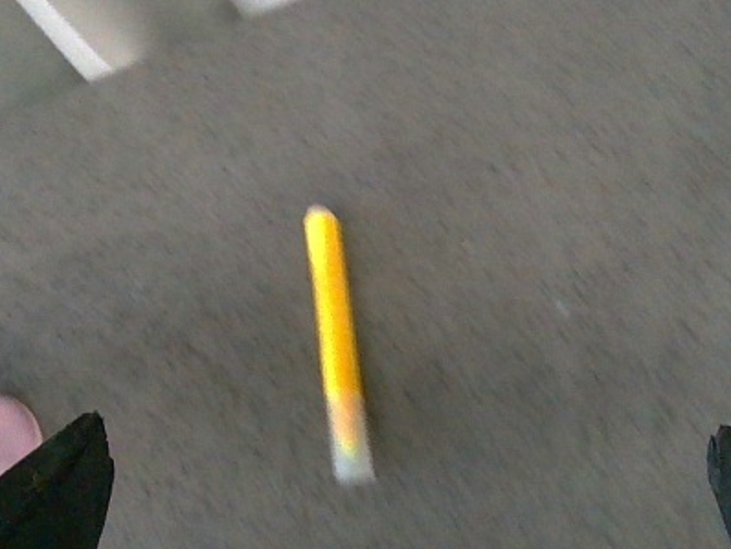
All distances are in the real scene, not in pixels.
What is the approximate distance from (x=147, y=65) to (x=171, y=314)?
0.200 m

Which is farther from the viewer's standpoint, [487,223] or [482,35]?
[482,35]

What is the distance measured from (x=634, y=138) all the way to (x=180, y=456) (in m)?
0.258

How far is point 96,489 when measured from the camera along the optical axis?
3.76 inches

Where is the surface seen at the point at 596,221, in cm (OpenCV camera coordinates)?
(10.3, -2.4, 33.0)

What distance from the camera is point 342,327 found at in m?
0.336

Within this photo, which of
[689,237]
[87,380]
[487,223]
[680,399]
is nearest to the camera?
[680,399]

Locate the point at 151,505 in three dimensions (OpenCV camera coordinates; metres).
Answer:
(-0.098, 0.107, 0.332)

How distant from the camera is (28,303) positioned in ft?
1.374

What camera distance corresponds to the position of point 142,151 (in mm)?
448

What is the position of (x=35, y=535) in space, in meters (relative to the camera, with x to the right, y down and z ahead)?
(-0.036, 0.029, 0.079)

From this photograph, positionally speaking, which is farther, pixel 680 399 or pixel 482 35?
pixel 482 35

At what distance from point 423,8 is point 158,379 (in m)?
0.259

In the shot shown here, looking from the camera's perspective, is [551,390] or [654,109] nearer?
[551,390]

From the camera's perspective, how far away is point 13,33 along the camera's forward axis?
0.492m

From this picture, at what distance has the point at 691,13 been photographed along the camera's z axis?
36.7 cm

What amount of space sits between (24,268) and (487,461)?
0.985 ft

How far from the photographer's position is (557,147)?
354mm

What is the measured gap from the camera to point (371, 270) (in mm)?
354

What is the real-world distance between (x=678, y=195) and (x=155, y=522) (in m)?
0.275

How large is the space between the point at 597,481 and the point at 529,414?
0.036 m

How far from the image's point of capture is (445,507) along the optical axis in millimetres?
293

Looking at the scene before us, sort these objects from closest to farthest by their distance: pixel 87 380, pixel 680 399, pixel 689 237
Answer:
pixel 680 399 → pixel 689 237 → pixel 87 380
